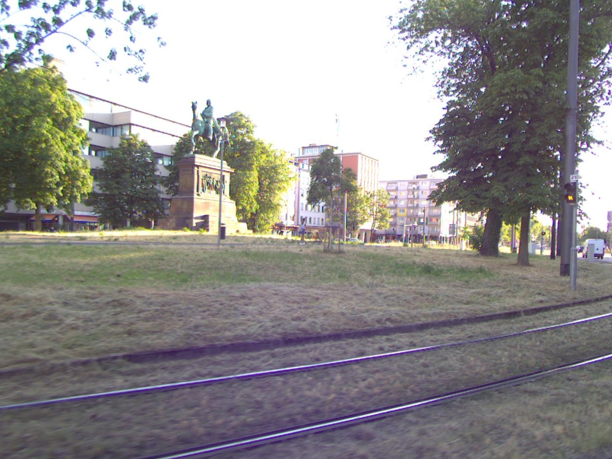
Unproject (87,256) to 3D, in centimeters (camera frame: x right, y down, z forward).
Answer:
(-591, 71, 1278)

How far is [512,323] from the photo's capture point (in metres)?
8.32

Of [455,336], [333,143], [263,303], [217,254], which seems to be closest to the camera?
[455,336]

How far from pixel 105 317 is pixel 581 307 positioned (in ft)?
31.3

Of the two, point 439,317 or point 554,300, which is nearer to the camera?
point 439,317

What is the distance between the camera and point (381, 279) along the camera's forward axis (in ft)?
38.4

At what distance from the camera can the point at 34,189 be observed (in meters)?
45.0

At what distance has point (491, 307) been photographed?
30.3 feet

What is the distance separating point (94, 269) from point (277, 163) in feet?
195

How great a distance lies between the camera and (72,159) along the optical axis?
44.4 meters

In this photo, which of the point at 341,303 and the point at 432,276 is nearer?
the point at 341,303

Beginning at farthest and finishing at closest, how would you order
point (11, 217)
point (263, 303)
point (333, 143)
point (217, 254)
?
point (11, 217) → point (333, 143) → point (217, 254) → point (263, 303)

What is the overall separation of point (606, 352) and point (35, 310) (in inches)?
302

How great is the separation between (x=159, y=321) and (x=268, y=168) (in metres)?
65.4

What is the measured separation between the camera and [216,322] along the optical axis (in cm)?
645

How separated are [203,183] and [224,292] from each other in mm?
31224

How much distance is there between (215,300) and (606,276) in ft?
51.6

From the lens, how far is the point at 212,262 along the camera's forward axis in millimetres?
13108

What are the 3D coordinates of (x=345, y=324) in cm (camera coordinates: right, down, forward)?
(58, 135, 701)

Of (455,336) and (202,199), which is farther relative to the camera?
(202,199)

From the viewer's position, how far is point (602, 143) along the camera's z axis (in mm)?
25366

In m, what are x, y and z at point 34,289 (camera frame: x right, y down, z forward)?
(-4.45, 0.94, 7.73)

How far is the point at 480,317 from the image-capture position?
862 centimetres
